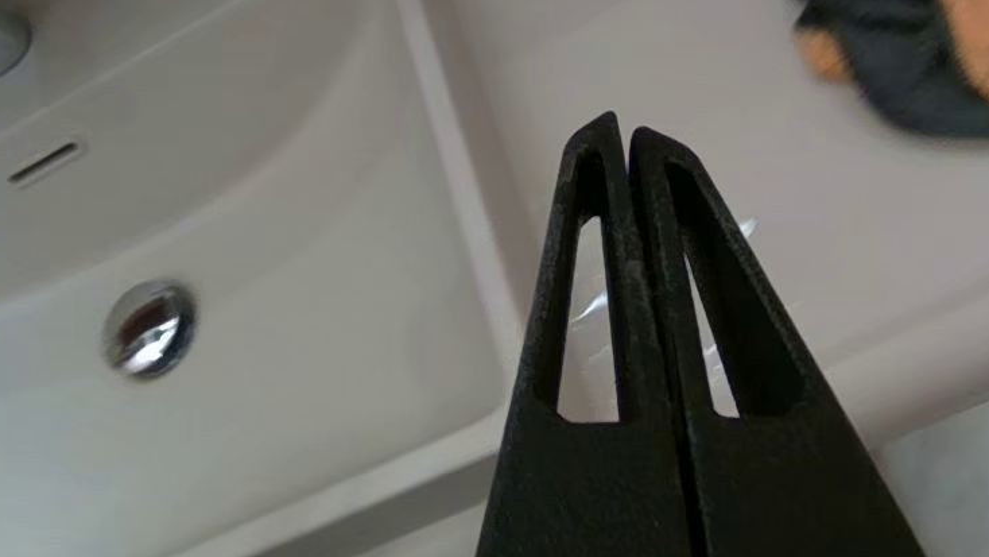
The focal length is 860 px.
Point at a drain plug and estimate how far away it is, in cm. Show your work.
Location: (151, 321)
Edge pixels: (133, 376), (165, 281)
Span in the image = sqrt((165 - 133)^2 + (376 - 281)^2) = 100 px
True span ≈ 6.8 cm
Depth = focal length * true span / span in the image = 860 * 6.8 / 100 = 58.5 cm
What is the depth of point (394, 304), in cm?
52.4
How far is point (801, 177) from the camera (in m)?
0.426
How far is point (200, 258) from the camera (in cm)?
63.0
